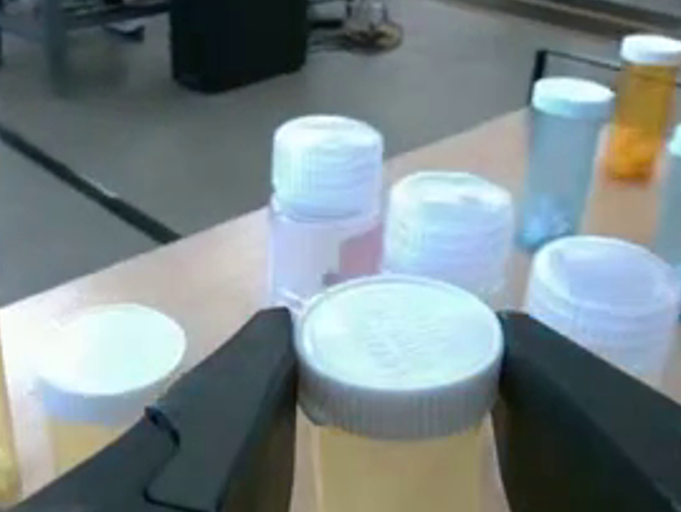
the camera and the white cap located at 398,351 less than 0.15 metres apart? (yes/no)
Yes
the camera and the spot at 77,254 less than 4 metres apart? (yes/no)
Yes
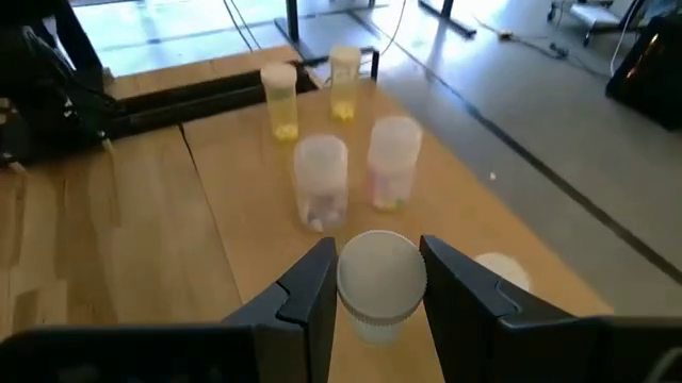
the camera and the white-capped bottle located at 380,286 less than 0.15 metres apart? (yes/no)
Yes
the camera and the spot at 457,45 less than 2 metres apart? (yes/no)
No
